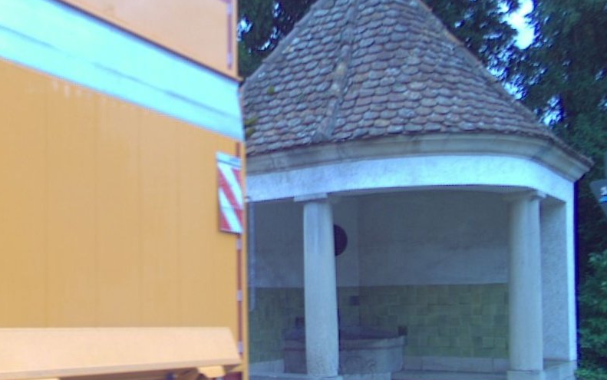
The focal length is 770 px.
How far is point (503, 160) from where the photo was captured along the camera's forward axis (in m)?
9.06

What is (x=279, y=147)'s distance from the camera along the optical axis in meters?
3.91

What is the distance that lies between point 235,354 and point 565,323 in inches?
336

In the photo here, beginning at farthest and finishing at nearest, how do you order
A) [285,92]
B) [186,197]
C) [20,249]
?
[285,92], [186,197], [20,249]

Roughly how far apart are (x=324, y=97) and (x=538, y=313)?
19.5ft

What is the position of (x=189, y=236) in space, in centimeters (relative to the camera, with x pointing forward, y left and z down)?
(316, 47, 18)

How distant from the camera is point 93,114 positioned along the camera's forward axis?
2.64 m

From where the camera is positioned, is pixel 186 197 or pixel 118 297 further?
pixel 186 197

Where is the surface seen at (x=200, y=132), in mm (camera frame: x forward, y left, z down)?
(3283, 435, -241)

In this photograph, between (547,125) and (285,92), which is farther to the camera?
(547,125)

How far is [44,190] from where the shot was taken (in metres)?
2.45

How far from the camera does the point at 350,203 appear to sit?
4586 millimetres

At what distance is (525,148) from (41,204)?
758 cm

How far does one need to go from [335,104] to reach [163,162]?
1712 mm

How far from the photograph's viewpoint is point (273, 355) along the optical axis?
3.50 meters

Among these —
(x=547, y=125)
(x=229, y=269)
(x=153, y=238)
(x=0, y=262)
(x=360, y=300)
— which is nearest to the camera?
(x=0, y=262)

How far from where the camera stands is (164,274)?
298 cm

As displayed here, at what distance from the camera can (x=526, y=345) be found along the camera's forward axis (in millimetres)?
9503

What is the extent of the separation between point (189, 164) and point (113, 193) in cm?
49

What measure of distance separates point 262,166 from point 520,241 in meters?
6.51

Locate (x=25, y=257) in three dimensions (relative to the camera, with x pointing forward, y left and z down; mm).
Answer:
(2468, 929, 210)

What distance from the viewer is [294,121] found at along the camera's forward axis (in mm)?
4097

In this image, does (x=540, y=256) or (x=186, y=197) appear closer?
(x=186, y=197)
